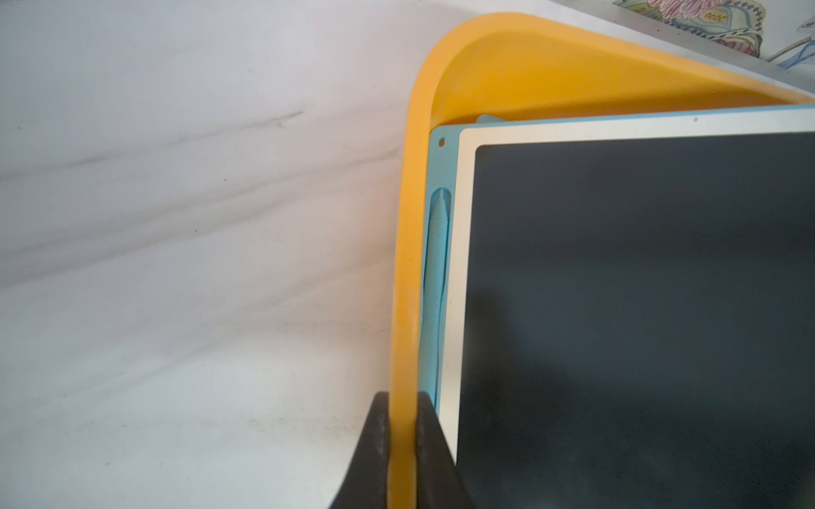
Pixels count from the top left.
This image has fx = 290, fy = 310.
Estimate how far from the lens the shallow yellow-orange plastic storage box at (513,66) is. 12.1 cm.
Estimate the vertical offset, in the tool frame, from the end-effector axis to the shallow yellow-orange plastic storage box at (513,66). Up 9.8 cm.
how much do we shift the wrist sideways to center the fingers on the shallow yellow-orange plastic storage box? Right 4.7 cm.
